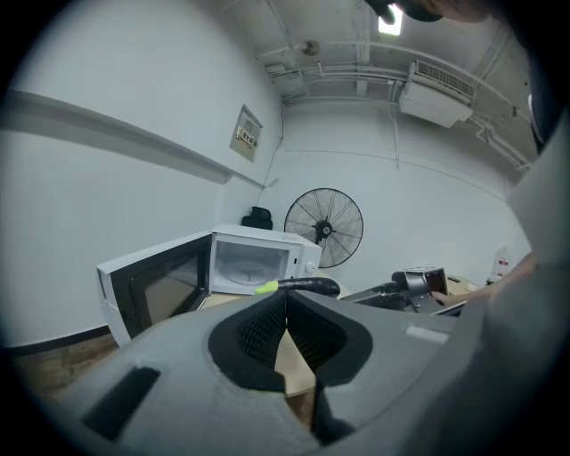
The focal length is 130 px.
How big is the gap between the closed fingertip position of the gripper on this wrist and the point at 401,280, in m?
0.178

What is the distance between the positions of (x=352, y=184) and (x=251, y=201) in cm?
138.9

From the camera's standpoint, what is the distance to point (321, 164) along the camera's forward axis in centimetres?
178.6

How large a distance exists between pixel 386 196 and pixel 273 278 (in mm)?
1768

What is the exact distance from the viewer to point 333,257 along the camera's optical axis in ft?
4.360

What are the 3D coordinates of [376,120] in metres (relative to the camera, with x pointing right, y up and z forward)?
(1.370, 1.589, 1.482)

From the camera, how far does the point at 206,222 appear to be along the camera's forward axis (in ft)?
4.251

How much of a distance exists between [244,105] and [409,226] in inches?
98.13

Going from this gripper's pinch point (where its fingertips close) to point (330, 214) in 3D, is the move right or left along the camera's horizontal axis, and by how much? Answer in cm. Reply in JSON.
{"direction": "right", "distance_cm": 44.5}

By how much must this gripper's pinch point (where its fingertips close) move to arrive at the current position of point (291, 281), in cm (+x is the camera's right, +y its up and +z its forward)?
(0.3, -4.4, 11.4)

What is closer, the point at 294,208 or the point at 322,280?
the point at 322,280

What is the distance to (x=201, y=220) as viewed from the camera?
1.241m

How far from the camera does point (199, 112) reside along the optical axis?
76.4 cm

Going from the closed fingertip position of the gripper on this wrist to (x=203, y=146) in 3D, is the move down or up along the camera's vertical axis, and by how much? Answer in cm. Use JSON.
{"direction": "up", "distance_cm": 71.2}

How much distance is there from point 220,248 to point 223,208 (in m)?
0.878

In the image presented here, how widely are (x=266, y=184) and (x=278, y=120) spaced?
1.083 m

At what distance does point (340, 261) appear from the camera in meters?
1.306

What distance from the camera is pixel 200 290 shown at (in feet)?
1.291

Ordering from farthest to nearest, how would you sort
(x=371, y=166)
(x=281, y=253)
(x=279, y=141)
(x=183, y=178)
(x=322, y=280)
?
1. (x=279, y=141)
2. (x=371, y=166)
3. (x=183, y=178)
4. (x=281, y=253)
5. (x=322, y=280)

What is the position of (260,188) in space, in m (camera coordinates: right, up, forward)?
(-0.362, 0.557, 1.923)

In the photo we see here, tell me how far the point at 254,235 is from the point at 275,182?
1635mm

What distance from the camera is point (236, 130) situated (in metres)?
1.213

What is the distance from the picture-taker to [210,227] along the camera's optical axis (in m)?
1.363

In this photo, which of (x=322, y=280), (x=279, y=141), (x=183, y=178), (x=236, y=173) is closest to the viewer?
(x=322, y=280)

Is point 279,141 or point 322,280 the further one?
point 279,141

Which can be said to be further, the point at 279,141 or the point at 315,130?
the point at 279,141

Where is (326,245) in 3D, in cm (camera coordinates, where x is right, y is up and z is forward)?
(42.7, -20.0, 134.9)
